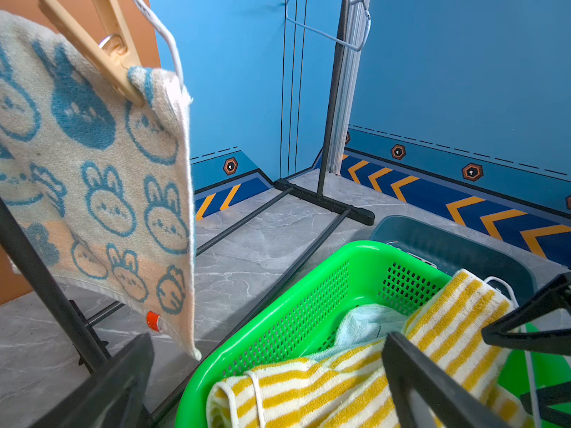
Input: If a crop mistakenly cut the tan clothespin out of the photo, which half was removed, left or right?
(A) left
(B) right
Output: (A)
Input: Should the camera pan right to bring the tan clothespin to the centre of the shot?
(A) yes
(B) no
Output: (B)
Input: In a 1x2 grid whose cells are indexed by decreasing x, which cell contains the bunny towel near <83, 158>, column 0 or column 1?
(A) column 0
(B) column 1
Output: (B)
